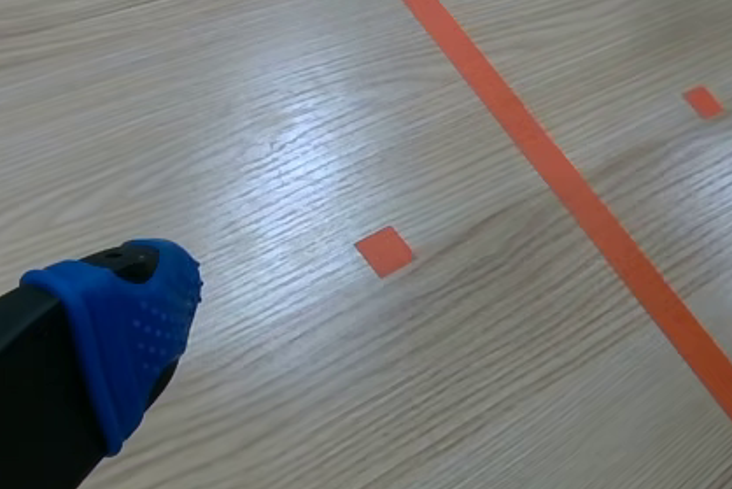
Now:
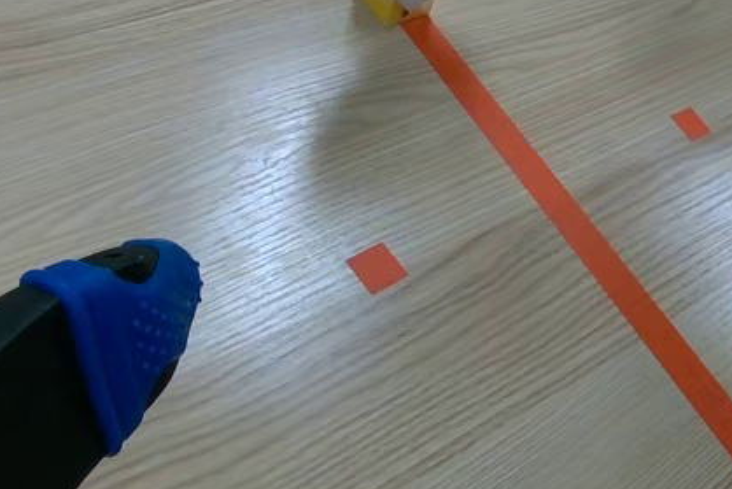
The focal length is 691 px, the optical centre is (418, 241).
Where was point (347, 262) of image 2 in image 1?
[356, 245]
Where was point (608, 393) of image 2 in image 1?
[620, 375]
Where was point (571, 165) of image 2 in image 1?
[581, 145]
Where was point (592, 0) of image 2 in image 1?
out of view
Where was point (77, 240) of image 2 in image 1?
[85, 227]
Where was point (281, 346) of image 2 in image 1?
[290, 330]
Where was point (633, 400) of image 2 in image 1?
[645, 382]
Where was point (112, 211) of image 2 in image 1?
[119, 197]
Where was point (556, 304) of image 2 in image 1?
[566, 285]
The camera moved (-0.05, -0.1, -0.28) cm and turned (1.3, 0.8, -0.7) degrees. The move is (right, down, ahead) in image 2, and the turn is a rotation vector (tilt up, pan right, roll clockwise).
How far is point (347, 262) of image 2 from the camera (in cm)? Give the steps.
Same point in image 1: (356, 245)
Lens distortion: small
Without the rotation = (356, 245) rotated by (-1.3, -0.8, 0.7) degrees = (346, 260)
Parallax in y = 260 - 262 = -2 px, too small to triangulate
Estimated depth ≈ 30.1 cm
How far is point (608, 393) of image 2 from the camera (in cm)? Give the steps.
Same point in image 1: (620, 375)
Lens distortion: small
Without the rotation = (620, 375) rotated by (-1.3, -0.8, 0.7) degrees = (609, 393)
Parallax in x = 609 - 608 = 1 px, too small to triangulate
Estimated depth ≈ 29.8 cm
